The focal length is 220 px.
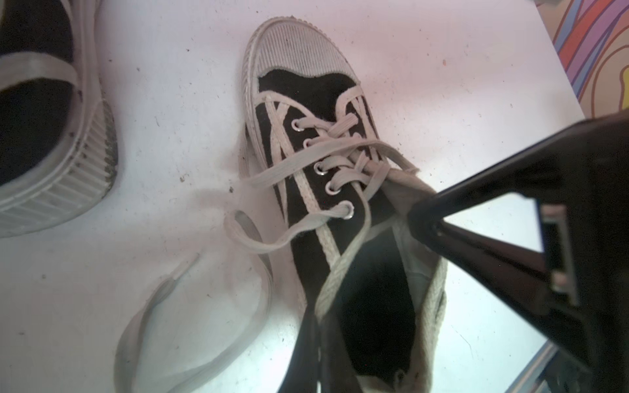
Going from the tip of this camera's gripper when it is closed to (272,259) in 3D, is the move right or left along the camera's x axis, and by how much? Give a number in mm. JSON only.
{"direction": "left", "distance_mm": 30}

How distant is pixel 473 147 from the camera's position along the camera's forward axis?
257 millimetres

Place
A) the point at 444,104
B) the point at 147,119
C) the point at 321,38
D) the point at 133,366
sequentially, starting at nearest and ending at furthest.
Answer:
the point at 133,366, the point at 147,119, the point at 321,38, the point at 444,104

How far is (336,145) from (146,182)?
0.12 m

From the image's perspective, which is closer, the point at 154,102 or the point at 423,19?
the point at 154,102

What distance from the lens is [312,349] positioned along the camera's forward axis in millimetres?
68

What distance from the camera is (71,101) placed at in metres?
0.10

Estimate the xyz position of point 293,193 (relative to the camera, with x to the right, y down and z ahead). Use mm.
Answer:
(-11, 0, 117)

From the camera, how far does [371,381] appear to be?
9.9 centimetres

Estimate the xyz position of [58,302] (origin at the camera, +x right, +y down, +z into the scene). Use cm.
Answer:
(-13.3, 5.3, 11.4)

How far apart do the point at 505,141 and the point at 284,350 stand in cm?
33.9

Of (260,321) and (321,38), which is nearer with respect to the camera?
(260,321)

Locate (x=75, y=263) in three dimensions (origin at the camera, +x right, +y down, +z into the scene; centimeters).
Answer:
(-12.9, 3.5, 11.9)

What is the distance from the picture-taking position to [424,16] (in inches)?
10.75

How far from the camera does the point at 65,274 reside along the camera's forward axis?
116 mm

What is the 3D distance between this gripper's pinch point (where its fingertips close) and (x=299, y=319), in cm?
6.7

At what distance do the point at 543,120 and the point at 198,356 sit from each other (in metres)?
0.49

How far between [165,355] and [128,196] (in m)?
0.09

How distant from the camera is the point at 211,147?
6.06 inches

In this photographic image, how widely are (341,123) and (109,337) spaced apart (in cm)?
17.4

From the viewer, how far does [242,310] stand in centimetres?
14.2

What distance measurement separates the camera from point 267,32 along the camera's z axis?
160mm

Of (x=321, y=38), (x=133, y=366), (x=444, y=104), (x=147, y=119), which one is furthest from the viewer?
(x=444, y=104)

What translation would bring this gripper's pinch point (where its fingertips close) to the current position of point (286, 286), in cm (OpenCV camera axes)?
(-2.0, 1.0, 5.9)

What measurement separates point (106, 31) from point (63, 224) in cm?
11.8

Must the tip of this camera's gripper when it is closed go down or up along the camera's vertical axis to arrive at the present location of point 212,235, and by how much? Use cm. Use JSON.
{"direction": "up", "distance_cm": 2.5}

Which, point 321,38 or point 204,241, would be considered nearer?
point 204,241
